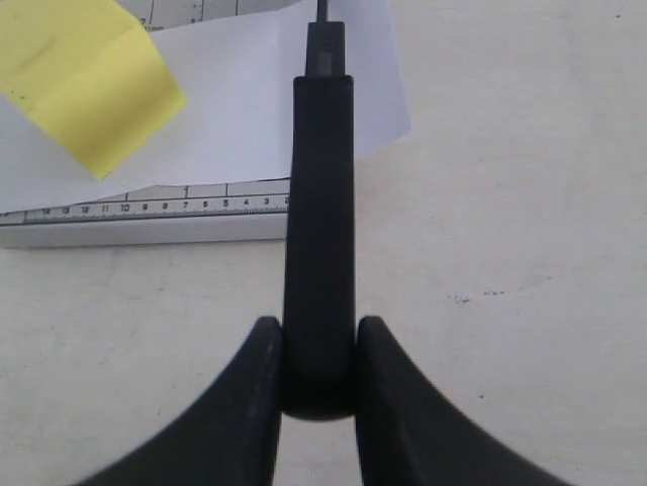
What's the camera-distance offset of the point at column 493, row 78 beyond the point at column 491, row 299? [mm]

44

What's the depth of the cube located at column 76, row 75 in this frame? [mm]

205

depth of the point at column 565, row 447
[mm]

228

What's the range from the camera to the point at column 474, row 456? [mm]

66

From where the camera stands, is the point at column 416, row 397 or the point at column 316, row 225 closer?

point at column 416, row 397

